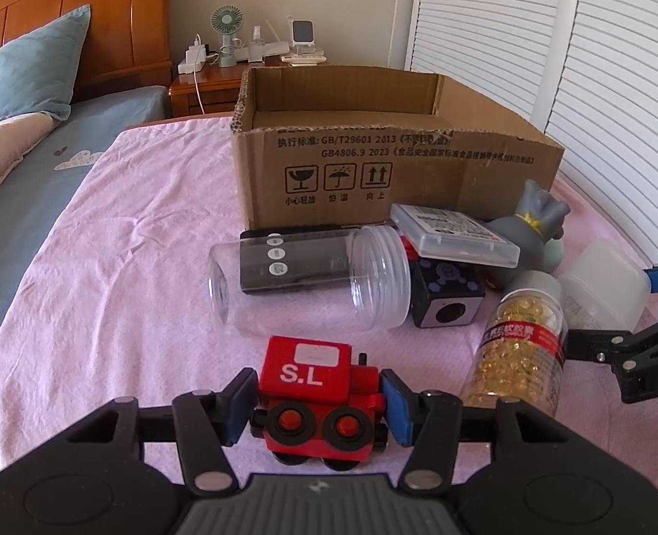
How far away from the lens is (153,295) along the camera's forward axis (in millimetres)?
198

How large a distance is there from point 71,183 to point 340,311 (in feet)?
1.737

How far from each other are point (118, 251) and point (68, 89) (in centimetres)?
85.5

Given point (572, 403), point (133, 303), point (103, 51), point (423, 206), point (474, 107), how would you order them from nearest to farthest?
point (572, 403) < point (133, 303) < point (423, 206) < point (474, 107) < point (103, 51)

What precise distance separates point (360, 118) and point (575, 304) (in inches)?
12.56

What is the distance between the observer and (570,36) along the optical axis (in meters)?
0.443

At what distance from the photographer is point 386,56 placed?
1.202 meters

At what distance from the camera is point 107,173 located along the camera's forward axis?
1.006 feet

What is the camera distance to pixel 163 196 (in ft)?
0.907

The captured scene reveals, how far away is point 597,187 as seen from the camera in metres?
0.484

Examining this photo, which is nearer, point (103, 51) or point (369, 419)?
point (369, 419)

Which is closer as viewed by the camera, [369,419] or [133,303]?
[369,419]

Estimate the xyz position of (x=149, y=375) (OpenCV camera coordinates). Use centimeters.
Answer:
(-9.1, 5.4, 15.8)

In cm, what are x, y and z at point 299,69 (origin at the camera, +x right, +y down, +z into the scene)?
(-3.3, -23.7, 37.9)

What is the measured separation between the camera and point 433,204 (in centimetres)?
24.7

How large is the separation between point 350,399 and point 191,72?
106.6 cm

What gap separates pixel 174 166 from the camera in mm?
316

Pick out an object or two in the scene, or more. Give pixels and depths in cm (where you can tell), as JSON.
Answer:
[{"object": "clear jar", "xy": [308, 282]}, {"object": "nightstand", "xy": [208, 85], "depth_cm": 79.9}, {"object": "open cardboard box", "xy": [370, 162], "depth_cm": 21.6}, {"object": "blue pillow", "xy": [12, 76]}, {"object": "red toy train", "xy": [318, 396], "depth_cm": 12.3}, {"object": "black cube", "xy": [447, 296], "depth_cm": 17.6}]
